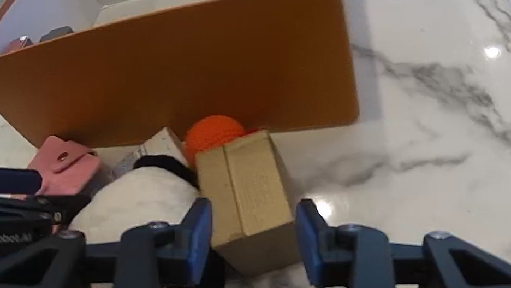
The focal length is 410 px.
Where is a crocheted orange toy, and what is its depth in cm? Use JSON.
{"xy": [214, 130], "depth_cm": 26.3}
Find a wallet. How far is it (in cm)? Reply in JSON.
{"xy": [65, 165], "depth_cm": 28.5}
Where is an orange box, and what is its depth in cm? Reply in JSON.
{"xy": [208, 27], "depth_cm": 22.5}
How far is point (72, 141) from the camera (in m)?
0.334
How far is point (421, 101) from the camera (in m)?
0.283
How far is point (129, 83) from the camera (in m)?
0.266
